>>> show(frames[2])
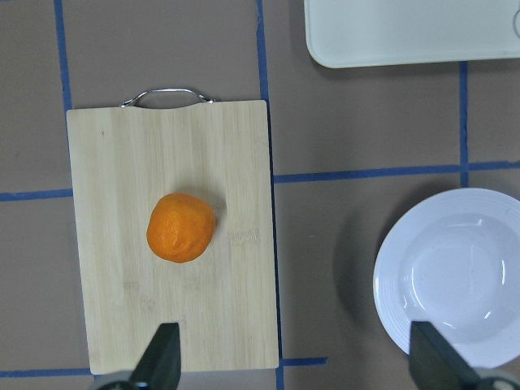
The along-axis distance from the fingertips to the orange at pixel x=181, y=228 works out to 229 mm.
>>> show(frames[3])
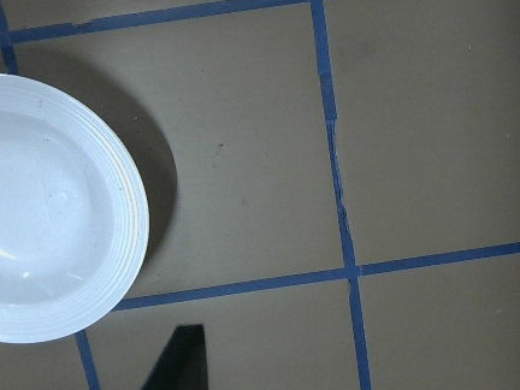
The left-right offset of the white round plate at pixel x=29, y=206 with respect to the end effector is 262 mm to the left.
